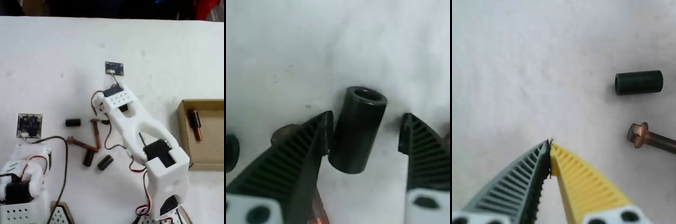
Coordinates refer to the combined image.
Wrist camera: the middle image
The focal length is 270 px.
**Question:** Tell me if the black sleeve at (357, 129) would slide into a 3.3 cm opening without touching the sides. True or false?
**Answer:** true

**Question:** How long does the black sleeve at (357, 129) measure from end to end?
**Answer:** ~0.042 m

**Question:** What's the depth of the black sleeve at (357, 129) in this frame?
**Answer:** ~0.125 m

